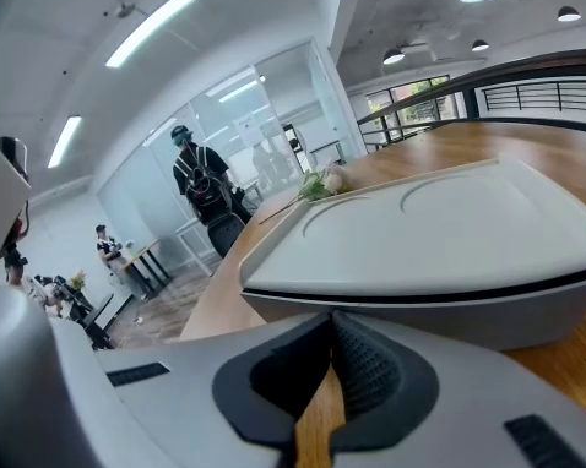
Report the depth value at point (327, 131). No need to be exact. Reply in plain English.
Somewhere near 3.8 metres.

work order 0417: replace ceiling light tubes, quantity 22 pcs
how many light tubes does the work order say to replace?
it says to replace 22 pcs.

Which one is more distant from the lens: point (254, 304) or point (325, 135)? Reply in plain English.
Farther: point (325, 135)

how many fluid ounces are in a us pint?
16 fluid ounces

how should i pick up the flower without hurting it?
grip it lightly by the stem and keep pressure off the petals.

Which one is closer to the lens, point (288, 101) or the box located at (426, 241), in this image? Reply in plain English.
Pretty sure it's the box located at (426, 241).

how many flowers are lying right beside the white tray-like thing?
there's one pale flower next to it.

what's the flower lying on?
a wooden tabletop

